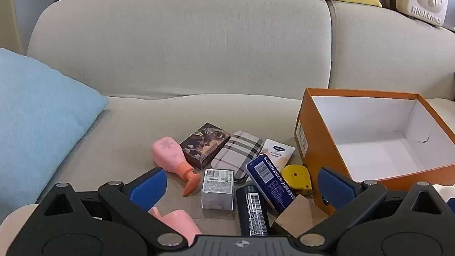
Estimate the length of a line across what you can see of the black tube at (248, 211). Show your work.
Actual size: about 3.6 cm
Edge pixels: (238, 213), (267, 208)
Size in the image = sqrt((267 - 238)^2 + (213 - 208)^2) = 29 px
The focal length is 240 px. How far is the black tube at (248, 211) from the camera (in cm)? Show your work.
Distance = focal length * actual size / size in the image = 240 * 3.6 / 29 = 29.8 cm
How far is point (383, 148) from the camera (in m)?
0.465
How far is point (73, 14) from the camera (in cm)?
55.4
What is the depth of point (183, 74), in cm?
61.9
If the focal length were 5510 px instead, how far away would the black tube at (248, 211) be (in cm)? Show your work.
Distance = focal length * actual size / size in the image = 5510 * 3.6 / 29 = 684.0 cm
